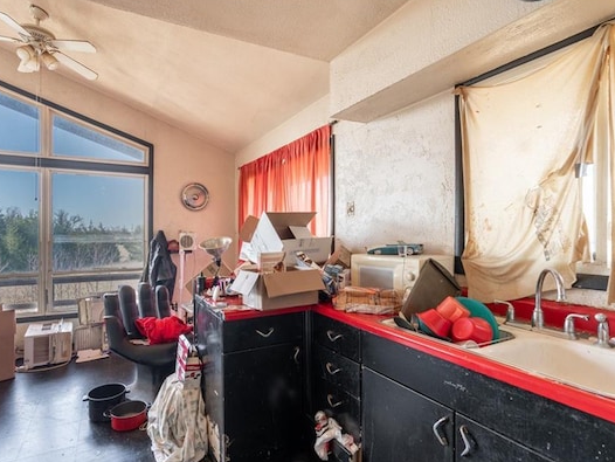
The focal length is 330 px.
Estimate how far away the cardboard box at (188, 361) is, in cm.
205.3
